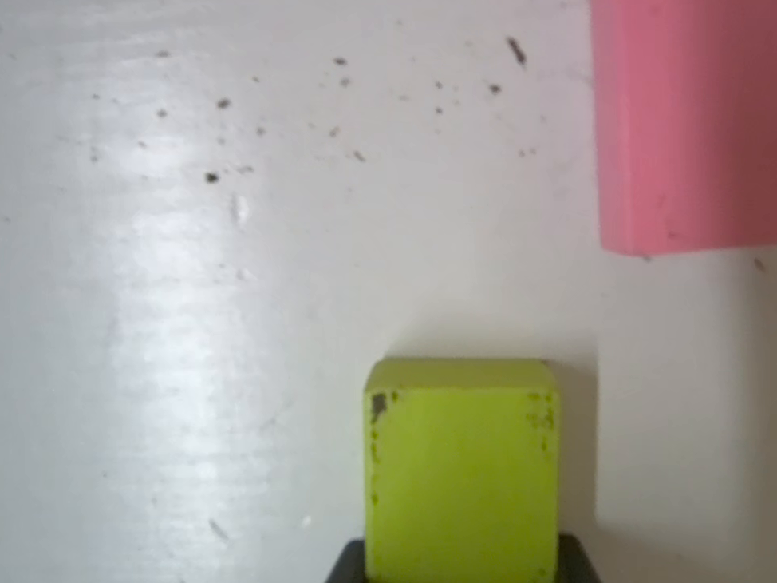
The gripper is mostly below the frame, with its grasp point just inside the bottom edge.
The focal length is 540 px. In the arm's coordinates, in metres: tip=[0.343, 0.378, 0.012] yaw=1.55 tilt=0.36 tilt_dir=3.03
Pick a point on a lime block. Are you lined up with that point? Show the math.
Lime block: at (461, 464)
Going straight down, the gripper lands at: (448, 578)
Error right in the picture ≈ 0.001 m
Error up in the picture ≈ 0.026 m
Picture right, in the arm's axes = (cos(yaw), sin(yaw)) = (cos(1.55), sin(1.55)) = (0.021, 1.000)
Picture up, in the arm's axes = (-sin(yaw), cos(yaw)) = (-1.000, 0.021)
Move = error right × picture right + error up × picture up = 0.001 × (0.021, 1.000) + 0.026 × (-1.000, 0.021) = (-0.026, 0.002) m
New position = tip + move = (0.343, 0.378) + (-0.026, 0.002) = (0.317, 0.380) m
Distance to move = √((-0.026)² + 0.002²) = 0.026 m
Lined up (within 0.02 m)? 0.026 ≥ 0.02, so no
